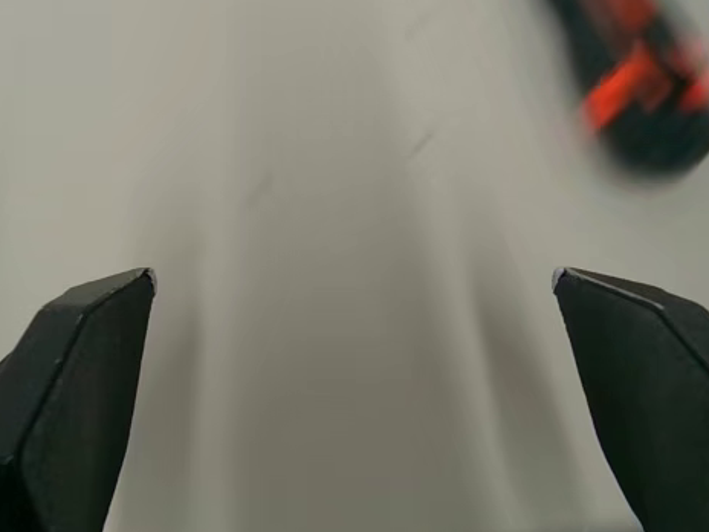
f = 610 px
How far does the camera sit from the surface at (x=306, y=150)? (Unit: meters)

0.175 m

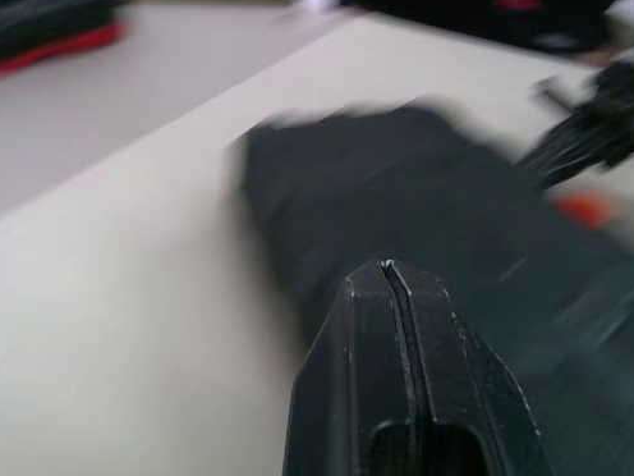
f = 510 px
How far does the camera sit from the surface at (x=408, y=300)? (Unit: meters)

0.074 m

